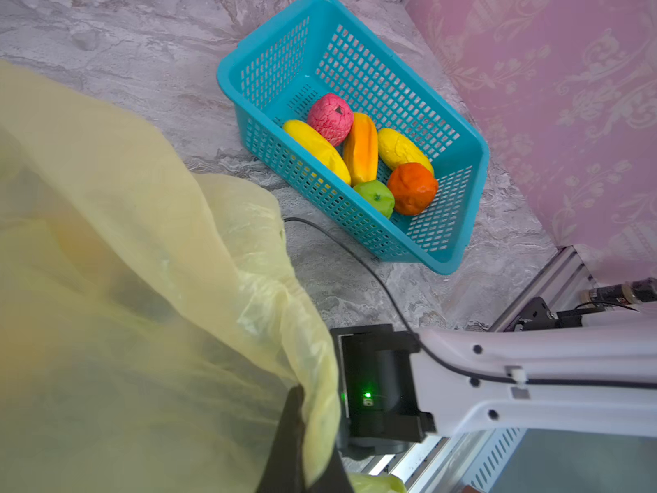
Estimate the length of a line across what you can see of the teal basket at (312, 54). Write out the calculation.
Physical size ≈ 35.8 cm
Edges: (249, 35), (470, 237)
Size in the image = √((470 − 249)² + (237 − 35)²) = 299 px
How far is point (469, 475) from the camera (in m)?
0.375
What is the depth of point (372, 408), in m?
0.203
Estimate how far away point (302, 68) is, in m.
0.468
